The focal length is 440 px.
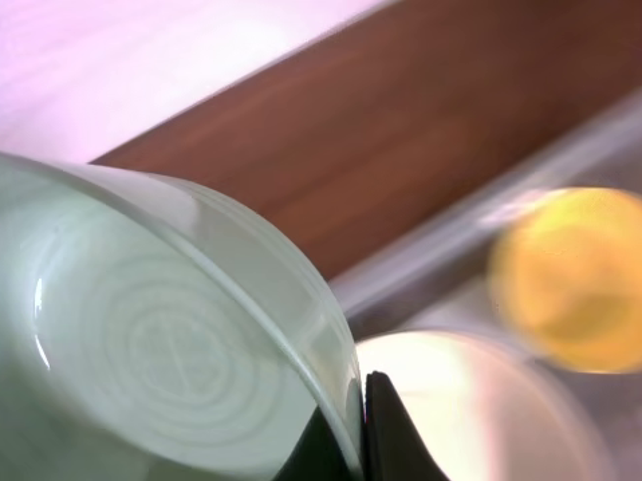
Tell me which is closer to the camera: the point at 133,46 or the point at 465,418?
the point at 465,418

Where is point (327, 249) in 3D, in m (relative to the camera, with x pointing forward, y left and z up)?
(0.349, -0.006, -0.007)

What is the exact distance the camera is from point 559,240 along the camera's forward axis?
0.983 ft

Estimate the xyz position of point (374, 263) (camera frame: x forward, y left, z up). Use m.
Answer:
(0.339, -0.043, -0.018)

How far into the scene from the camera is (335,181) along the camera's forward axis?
0.357 meters

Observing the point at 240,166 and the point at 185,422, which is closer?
the point at 185,422

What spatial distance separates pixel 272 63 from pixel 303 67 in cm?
2.6

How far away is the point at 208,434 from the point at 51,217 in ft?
0.235

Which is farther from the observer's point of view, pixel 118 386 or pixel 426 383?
pixel 426 383

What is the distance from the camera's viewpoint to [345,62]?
372 millimetres

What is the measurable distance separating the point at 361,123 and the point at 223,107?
0.118 metres

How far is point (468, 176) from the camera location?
0.343m

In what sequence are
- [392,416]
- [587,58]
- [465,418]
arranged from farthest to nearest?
1. [587,58]
2. [465,418]
3. [392,416]

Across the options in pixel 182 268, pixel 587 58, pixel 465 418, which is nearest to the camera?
pixel 182 268

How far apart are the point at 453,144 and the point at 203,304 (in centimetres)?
28.7

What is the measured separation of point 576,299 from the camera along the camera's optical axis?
0.965 feet

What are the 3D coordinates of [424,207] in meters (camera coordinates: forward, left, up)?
(0.344, -0.083, 0.027)

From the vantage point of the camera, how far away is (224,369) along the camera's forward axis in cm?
12.1

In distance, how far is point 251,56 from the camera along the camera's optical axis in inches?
14.17

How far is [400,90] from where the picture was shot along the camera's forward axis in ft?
1.187

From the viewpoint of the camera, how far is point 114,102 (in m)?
0.361

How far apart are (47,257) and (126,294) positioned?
22 mm

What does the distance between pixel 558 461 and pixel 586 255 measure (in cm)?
14.1
